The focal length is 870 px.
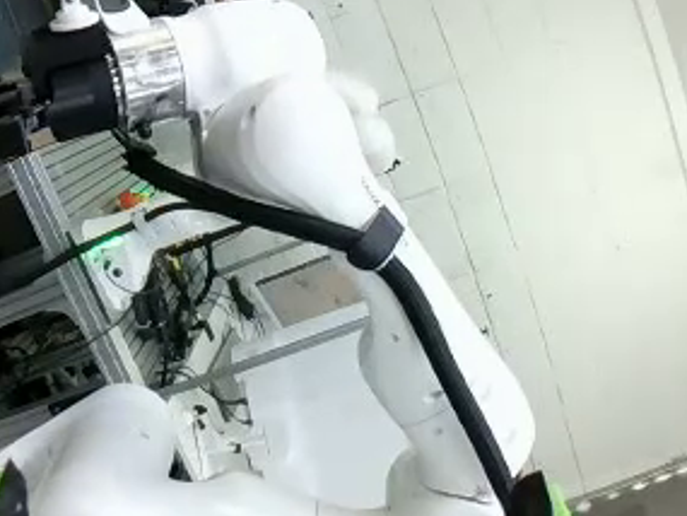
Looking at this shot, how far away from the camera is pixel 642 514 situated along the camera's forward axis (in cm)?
363.0

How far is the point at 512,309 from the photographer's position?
3556 millimetres

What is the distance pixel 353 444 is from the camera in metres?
1.910

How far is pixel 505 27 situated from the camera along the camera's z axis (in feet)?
10.498

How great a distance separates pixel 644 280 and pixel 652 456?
0.869m

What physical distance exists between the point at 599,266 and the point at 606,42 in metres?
0.893

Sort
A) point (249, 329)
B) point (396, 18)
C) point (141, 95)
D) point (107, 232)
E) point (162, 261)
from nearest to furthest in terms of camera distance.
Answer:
point (141, 95) < point (107, 232) < point (162, 261) < point (249, 329) < point (396, 18)

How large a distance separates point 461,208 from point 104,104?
2882 millimetres

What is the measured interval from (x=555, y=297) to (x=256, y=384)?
5.901ft

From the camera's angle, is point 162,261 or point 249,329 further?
point 249,329

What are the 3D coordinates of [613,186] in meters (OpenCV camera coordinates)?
(1.076, -0.281, 3.360)

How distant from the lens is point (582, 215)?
3.404 m

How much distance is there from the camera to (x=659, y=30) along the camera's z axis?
3.124 meters

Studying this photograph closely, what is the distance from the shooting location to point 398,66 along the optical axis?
10.753 ft

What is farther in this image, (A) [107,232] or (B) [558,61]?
(B) [558,61]

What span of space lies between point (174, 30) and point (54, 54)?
97 millimetres

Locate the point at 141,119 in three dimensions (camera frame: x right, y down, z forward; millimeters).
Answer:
(-155, -108, 657)

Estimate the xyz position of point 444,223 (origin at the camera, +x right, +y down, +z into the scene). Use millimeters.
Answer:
(405, -139, 3465)

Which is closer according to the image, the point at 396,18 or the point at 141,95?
the point at 141,95

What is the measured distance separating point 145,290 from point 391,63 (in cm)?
156.2

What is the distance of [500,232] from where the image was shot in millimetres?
3461

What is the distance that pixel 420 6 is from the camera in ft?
10.490

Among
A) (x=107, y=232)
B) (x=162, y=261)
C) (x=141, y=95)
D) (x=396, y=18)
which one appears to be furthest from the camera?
(x=396, y=18)
